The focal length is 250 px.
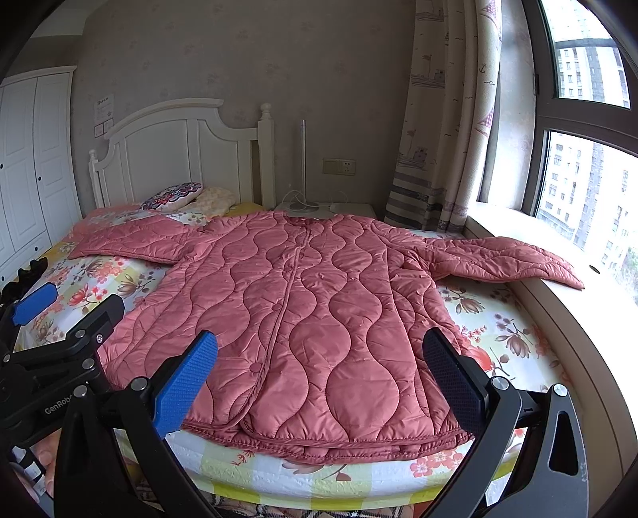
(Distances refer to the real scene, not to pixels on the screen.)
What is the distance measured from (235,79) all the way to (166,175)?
756 millimetres

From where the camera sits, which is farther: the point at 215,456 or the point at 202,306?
the point at 202,306

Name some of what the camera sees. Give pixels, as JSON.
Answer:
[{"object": "windowsill", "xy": [566, 255]}]

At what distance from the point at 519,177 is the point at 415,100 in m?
0.558

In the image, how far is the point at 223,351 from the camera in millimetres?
291

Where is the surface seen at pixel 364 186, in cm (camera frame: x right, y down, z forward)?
(24.9, -44.2, 133.1)

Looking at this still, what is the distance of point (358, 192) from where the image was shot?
4.433ft

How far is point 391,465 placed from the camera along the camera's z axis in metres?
0.182

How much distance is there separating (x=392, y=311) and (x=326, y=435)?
21.6 centimetres

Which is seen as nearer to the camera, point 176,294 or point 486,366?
point 486,366

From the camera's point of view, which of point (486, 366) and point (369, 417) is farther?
point (486, 366)

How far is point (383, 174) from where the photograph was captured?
50.89 inches

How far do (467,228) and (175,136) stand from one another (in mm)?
1611

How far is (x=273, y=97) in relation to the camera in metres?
1.105

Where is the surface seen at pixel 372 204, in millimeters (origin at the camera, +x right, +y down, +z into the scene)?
(303, -346, 1376)

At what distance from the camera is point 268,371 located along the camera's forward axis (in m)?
0.267

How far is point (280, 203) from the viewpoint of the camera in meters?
1.391

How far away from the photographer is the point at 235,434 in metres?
0.205
